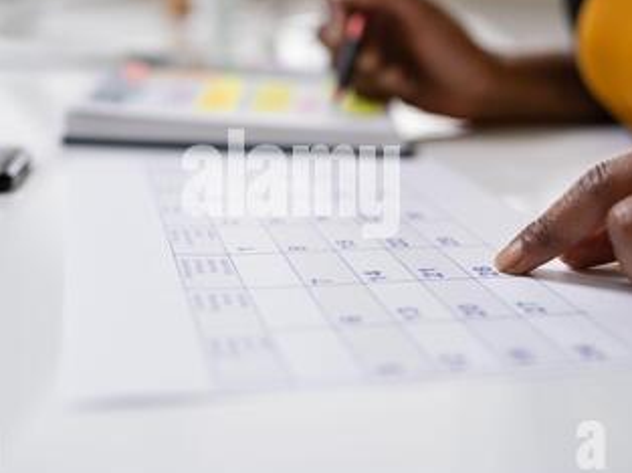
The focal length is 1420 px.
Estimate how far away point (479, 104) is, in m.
0.999
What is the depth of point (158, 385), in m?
0.598
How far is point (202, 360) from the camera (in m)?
0.611
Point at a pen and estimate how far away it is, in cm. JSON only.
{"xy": [352, 43], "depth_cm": 97.9}
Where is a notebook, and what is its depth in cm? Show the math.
Position in the image: (223, 110)
Edges: (77, 106), (392, 122)
Apparent span = √((392 - 77)² + (122 - 106)²) = 315 px
Real span ≈ 20.6 cm
Depth = focal length × real span / apparent span = 1420 × 20.6 / 315 = 92.9 cm
